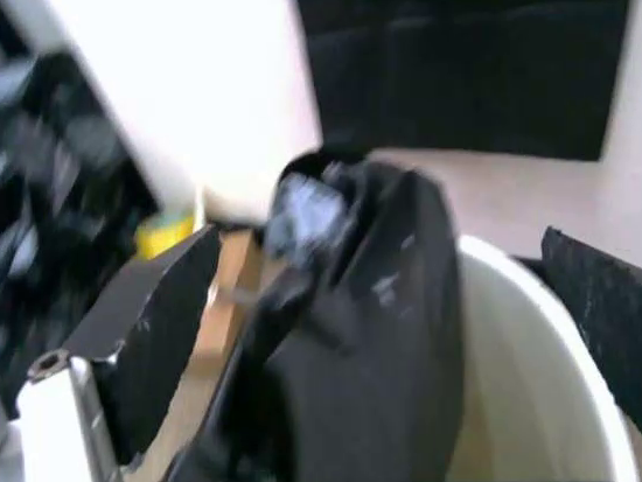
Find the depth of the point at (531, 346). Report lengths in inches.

10.8

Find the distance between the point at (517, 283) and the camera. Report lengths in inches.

10.6

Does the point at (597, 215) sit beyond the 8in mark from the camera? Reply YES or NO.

YES.

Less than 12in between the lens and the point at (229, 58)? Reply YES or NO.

NO.

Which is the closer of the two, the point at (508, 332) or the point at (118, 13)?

point at (508, 332)

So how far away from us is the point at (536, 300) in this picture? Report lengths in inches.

10.2

